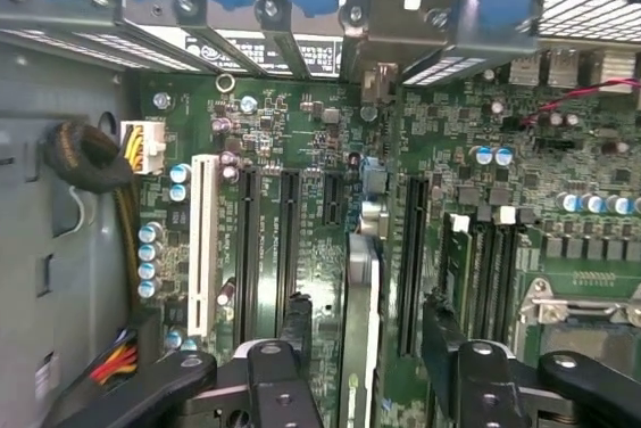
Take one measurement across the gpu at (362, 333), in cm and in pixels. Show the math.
Real span: about 1.2 cm
Endpoints: (342, 332), (377, 334)
Span in pixels = sqrt((377 - 342)^2 + (334 - 332)^2) = 35 px
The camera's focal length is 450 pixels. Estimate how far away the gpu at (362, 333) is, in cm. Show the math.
Distance = focal length * real span / span in pixels = 450 * 1.2 / 35 = 15.4 cm
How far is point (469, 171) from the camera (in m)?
0.220
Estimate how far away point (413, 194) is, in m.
0.215
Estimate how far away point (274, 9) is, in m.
0.106
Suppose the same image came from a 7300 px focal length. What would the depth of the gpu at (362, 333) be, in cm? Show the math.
Distance = focal length * real span / span in pixels = 7300 * 1.2 / 35 = 250.3 cm
